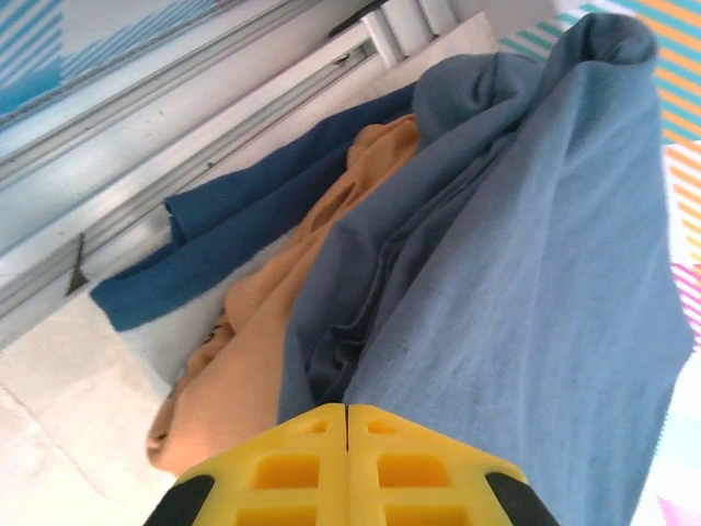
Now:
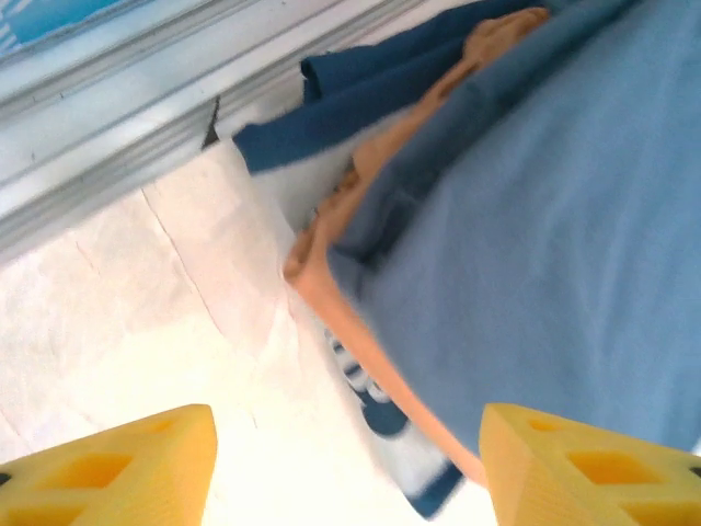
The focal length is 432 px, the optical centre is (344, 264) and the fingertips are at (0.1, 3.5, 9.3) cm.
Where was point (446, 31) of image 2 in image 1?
[326, 142]
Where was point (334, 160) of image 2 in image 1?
[206, 304]
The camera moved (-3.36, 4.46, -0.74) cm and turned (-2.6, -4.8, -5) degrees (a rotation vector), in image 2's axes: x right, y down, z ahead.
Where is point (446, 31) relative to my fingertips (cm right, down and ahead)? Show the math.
Match in image 1: (326, 142)
Lens distortion: small
Corrected for the turn = (326, 142) rotated by (2.6, 4.8, 5) degrees = (374, 121)
Shift in y = 121 − 31 = 90 px
Pixels from centre = 121 − 264 = -143 px
Depth = (focal length × move down − pixels from centre × move ahead) / shift = (432 × 4.46 − (-143) × (-0.74)) / 90 = (1926.72 − 105.82) / 90 = 1820.9 / 90 = 20.2 cm
Right of the camera = (x − centre x) × depth / focal length = (446 − 344) × 20.2 / 432 = 4.8 cm
Down from the camera = (y − centre y) × depth / focal length = (31 − 264) × 20.2 / 432 = -10.9 cm
From the fingertips = (right, down, depth) − fingertips = (4.8, -10.9, 20.2) − (0.1, 3.5, 9.3) = (4.7, -14.4, 10.9) cm
Between the fingers? no
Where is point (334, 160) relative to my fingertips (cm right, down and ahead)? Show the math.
Match in image 1: (206, 304)
Lens distortion: small
Corrected for the turn = (206, 304) rotated by (2.6, 4.8, 5) degrees = (243, 273)
Shift in y = 273 − 160 = 113 px
Pixels from centre = 273 − 264 = 9 px
Depth = (focal length × move down − pixels from centre × move ahead) / shift = (432 × 4.46 − 9 × (-0.74)) / 113 = (1926.72 − (-6.66)) / 113 = 1933.38 / 113 = 17.1 cm
Right of the camera = (x − centre x) × depth / focal length = (334 − 344) × 17.1 / 432 = -0.4 cm
Down from the camera = (y − centre y) × depth / focal length = (160 − 264) × 17.1 / 432 = -4.1 cm
From the fingertips = (right, down, depth) − fingertips = (-0.4, -4.1, 17.1) − (0.1, 3.5, 9.3) = (-0.5, -7.6, 7.8) cm
Between the fingers? no
